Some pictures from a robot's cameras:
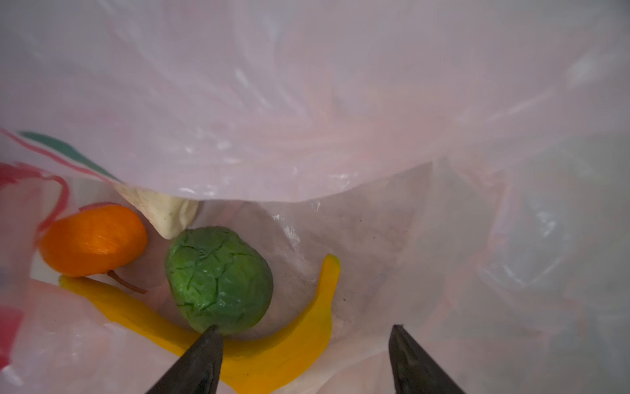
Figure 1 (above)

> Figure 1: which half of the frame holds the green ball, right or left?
left
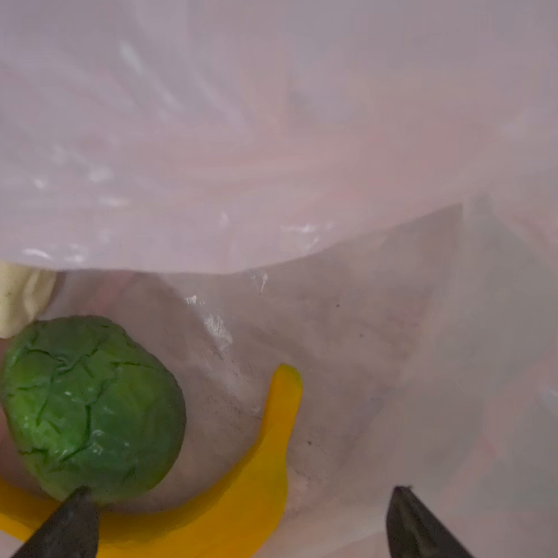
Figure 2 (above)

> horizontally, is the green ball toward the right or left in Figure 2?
left
